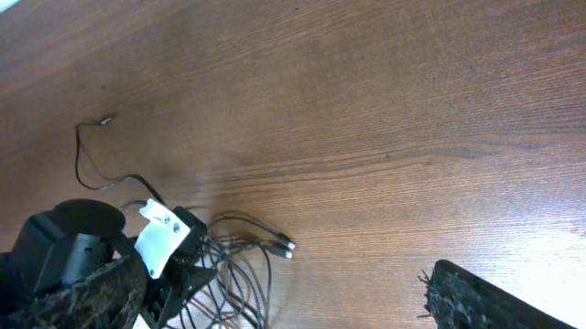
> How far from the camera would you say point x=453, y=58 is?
It's 303 millimeters away.
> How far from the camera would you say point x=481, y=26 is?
It's 292 millimeters away.
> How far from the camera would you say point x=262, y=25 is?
It's 377 millimeters away.
